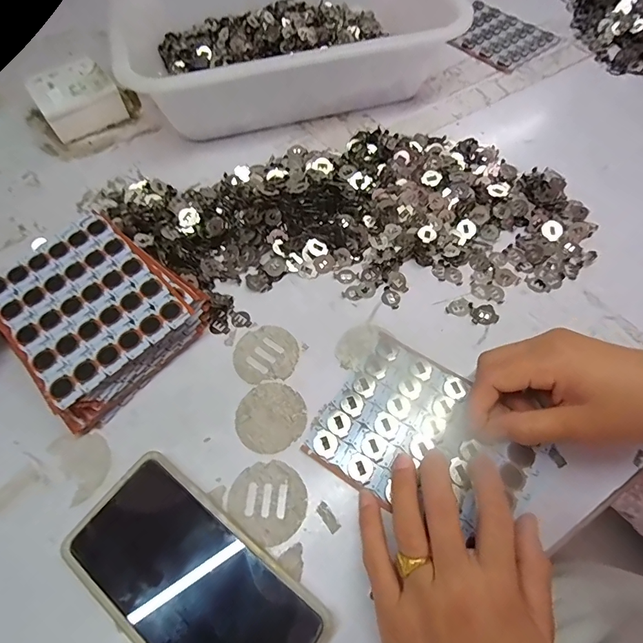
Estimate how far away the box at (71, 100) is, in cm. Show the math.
Edges: (41, 113), (115, 83)
Actual span ≈ 9.8 cm
Span in the image = √((115 - 41)² + (113 - 83)²) = 80 px
Focal length ≈ 400 px
Distance = focal length · actual span / span in the image = 400 · 9.8 / 80 = 49.0 cm
